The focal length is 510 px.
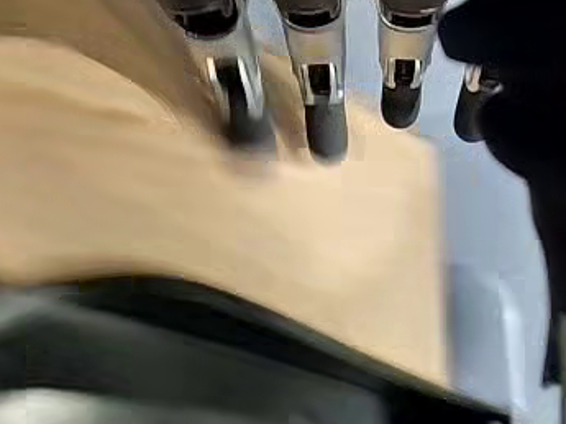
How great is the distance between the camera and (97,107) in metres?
0.13

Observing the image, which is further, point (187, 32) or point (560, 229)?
point (187, 32)

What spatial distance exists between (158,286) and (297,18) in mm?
73

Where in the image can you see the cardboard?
[64, 165]

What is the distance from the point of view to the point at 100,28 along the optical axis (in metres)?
0.14

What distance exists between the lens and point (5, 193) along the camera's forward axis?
0.12m

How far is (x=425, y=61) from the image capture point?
142mm

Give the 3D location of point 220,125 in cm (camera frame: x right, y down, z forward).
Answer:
(-1.7, -2.4, 15.2)

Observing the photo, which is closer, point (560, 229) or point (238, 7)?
point (560, 229)

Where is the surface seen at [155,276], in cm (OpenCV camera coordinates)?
(-3.0, 1.6, 12.9)

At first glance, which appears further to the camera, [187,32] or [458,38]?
[187,32]

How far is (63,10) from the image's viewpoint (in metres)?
0.13

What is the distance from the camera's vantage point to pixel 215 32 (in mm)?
117

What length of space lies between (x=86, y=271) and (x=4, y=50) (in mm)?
51

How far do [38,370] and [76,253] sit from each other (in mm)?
26

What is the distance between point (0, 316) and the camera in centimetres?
11.2

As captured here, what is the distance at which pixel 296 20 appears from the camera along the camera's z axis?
129mm
